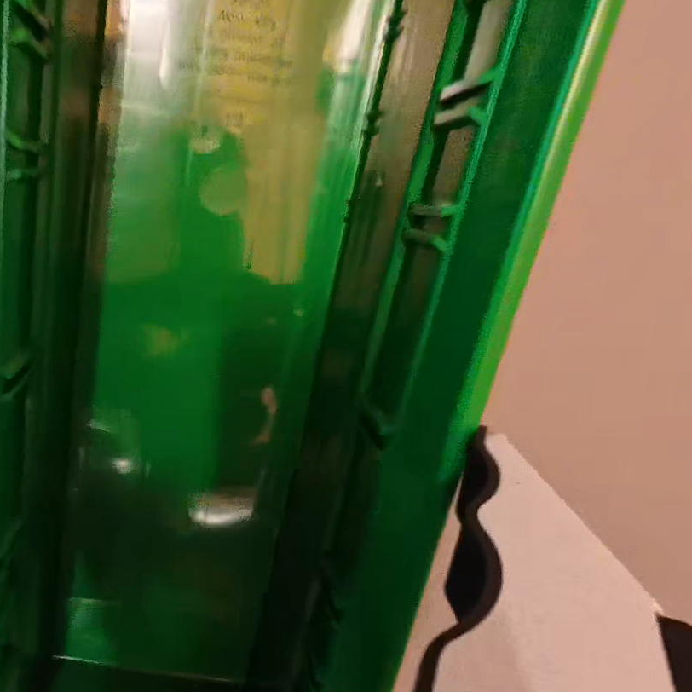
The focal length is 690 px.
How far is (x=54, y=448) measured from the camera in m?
0.192

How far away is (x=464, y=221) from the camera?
146 mm

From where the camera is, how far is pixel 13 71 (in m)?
0.130

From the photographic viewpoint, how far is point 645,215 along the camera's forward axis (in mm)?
271

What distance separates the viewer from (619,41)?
25.7 cm

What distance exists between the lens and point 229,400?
218mm

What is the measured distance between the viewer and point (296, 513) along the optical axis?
0.709 ft
